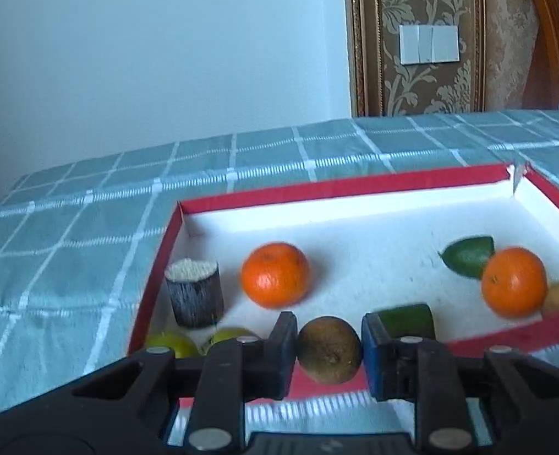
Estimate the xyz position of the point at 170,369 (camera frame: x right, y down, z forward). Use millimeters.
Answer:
(-26, 33, 90)

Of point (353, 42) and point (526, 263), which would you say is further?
point (353, 42)

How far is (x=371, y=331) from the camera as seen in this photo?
12.0 cm

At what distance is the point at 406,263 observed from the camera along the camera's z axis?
0.290 meters

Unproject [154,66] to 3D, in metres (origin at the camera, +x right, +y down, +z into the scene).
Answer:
(-0.255, -0.314, 0.747)

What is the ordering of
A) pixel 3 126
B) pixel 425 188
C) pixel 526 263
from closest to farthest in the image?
pixel 526 263 → pixel 425 188 → pixel 3 126

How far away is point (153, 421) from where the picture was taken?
0.075 meters

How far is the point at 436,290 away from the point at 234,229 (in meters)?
0.176

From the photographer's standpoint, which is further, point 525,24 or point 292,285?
point 525,24

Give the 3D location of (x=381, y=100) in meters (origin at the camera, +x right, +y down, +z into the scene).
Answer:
(0.217, -0.277, 0.845)

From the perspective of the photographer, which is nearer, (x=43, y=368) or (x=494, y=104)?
(x=43, y=368)

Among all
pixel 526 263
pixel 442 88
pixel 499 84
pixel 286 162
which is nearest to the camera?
pixel 526 263

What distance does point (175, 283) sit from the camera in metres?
0.245

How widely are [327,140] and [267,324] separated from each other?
1.172 ft

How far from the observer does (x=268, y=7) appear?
0.760m

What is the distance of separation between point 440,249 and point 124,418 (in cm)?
28.0

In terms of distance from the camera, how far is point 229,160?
20.75 inches

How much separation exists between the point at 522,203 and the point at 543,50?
0.932m

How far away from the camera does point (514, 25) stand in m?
0.955

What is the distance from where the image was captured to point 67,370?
0.233 metres

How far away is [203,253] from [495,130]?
18.34 inches

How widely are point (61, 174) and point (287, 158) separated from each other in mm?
358

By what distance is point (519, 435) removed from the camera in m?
0.053
